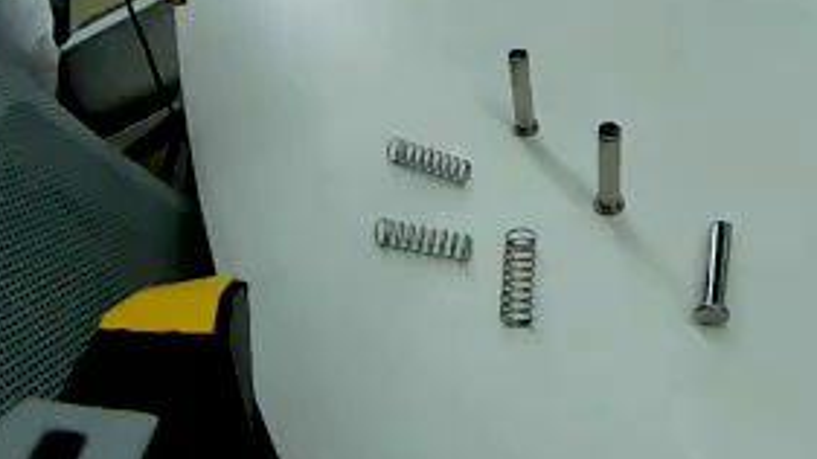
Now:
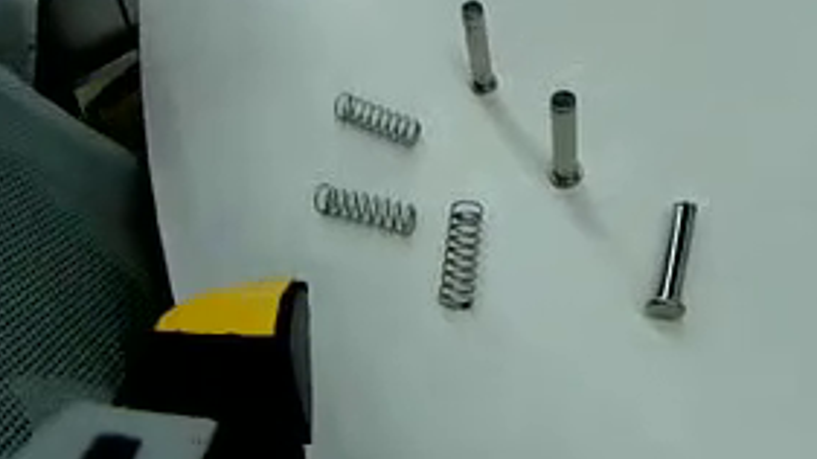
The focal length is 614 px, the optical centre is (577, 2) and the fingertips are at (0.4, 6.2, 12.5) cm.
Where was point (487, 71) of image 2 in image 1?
[529, 115]
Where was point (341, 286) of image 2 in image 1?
[403, 309]
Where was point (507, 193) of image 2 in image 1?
[555, 221]
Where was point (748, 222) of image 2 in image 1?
[780, 236]
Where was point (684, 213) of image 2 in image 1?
[721, 231]
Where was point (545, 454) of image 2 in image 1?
[607, 454]
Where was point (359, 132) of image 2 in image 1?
[411, 172]
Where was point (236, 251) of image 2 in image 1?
[300, 282]
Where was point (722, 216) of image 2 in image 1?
[752, 231]
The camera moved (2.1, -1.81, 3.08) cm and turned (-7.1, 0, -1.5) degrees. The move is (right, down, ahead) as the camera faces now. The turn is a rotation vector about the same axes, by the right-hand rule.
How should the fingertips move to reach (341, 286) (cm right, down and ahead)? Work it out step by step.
Same point in image 1: (403, 309)
Lens distortion: large, but it has little effect on this depth
With the camera's turn undone = (403, 309) rotated by (7.1, 0, 1.5) degrees = (405, 215)
Shift in y = 215 - 286 = -71 px
Pixels from centre = 215 - 2 = 213 px
Depth = (focal length * move down - pixels from centre * move ahead) / shift = (614 * (-1.81) - 213 * 3.08) / (-71) = (-1111.34 - 656.04) / (-71) = -1767.38 / (-71) = 24.9 cm
Right of the camera ≈ -11.0 cm
Down from the camera ≈ 13.2 cm
Offset = (right, down, depth) - fingertips = (-11.0, 13.2, 24.9) - (0.4, 6.2, 12.5) = (-11.4, 7.0, 12.4) cm
Is that point where the fingertips would close? no
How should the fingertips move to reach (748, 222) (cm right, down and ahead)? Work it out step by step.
Same point in image 1: (780, 236)
Lens distortion: too large to triangulate
Depth ≈ 27.9 cm
Right of the camera ≈ 8.4 cm
Down from the camera ≈ 10.8 cm
Offset = (right, down, depth) - fingertips = (8.4, 10.8, 27.9) - (0.4, 6.2, 12.5) = (8.0, 4.6, 15.4) cm
Is that point where the fingertips would close? no
